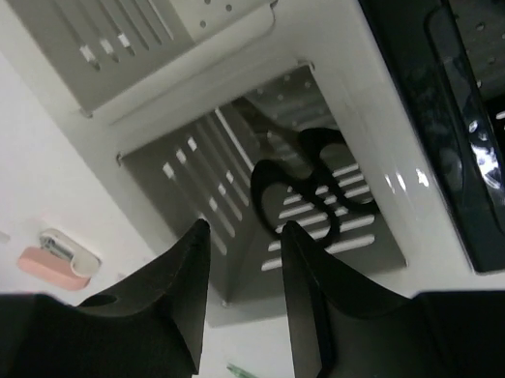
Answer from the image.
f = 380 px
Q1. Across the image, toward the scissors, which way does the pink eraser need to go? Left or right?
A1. Right

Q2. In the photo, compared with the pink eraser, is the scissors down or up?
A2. Up

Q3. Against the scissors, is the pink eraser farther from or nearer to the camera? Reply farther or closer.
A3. Farther

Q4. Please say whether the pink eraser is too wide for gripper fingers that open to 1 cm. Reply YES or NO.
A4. YES

